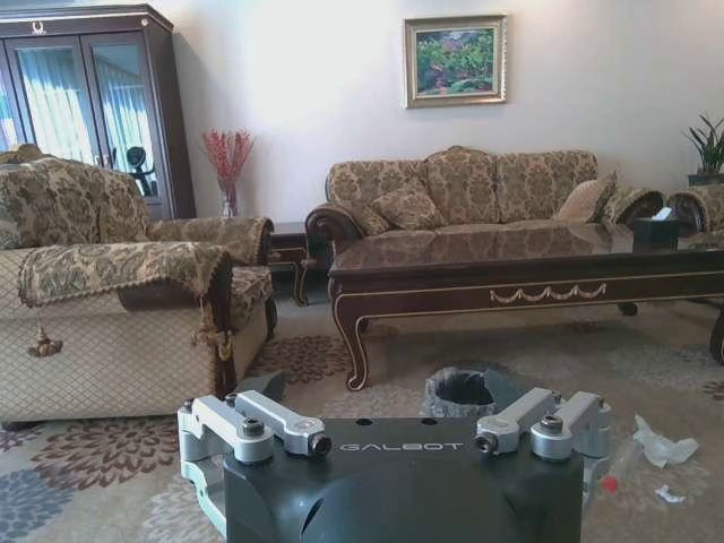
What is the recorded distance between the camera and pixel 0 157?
1650 mm

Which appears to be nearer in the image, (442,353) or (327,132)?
(442,353)

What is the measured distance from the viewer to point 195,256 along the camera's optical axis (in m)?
1.381

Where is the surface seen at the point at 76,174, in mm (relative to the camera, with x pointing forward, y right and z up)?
(1806, -1175, 420)

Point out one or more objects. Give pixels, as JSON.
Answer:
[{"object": "clear bottle", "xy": [613, 470]}]

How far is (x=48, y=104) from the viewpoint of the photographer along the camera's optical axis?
3.153 m

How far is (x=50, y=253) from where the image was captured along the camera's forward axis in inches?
54.65

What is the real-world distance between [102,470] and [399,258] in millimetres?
1256

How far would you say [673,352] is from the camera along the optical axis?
1.957 metres

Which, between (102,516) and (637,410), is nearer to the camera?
(102,516)

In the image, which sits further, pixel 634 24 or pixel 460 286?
pixel 634 24

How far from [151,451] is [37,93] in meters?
2.992

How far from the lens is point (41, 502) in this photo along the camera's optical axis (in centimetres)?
124.0

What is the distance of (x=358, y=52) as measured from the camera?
11.177 feet

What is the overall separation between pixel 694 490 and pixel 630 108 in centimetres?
327.3

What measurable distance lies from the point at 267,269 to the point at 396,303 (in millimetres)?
690

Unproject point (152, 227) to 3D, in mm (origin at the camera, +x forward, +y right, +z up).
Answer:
(2273, -1085, 254)

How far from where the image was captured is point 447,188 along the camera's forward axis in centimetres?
334.2
